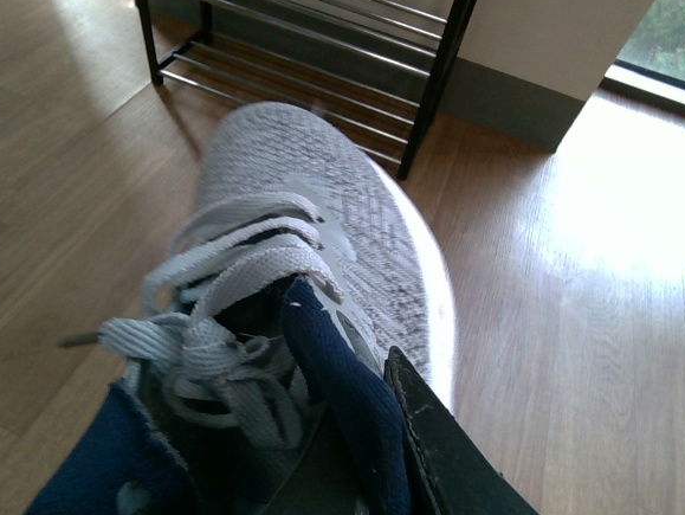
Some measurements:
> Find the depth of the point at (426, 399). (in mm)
roughly 77 mm
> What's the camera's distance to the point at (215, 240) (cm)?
roughly 11.8 cm
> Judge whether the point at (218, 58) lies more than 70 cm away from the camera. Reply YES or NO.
YES
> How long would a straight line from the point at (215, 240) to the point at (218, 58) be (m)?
roughly 1.008 m
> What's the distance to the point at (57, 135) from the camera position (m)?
roughly 0.779 m
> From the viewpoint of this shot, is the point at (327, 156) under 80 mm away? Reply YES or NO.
NO
